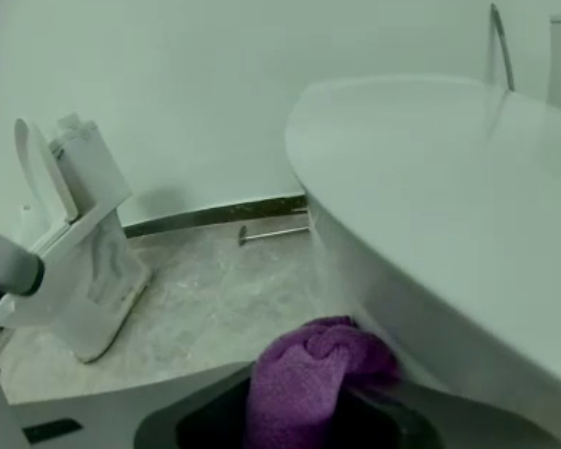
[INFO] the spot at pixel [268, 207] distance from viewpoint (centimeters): 106.8
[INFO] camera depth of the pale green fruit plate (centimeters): No pale green fruit plate visible
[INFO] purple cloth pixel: [307, 400]
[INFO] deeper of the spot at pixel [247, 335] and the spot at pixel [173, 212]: spot at pixel [173, 212]
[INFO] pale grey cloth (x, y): No pale grey cloth visible
